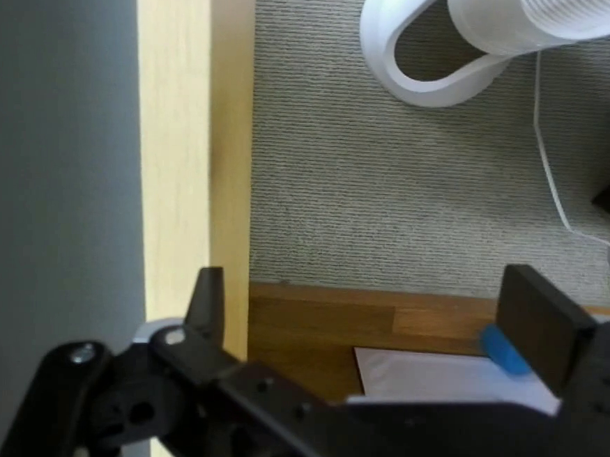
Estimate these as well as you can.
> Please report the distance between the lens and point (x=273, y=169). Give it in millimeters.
I'd estimate 887 millimeters.
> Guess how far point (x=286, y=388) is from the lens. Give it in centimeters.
Point (x=286, y=388) sits about 9.0 centimeters away.
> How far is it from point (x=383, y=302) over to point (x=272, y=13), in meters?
My estimate is 0.541 meters.
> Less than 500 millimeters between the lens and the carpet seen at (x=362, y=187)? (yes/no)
No.
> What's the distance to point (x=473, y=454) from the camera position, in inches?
Looks like 3.3 inches.
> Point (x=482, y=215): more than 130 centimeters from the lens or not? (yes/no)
No.
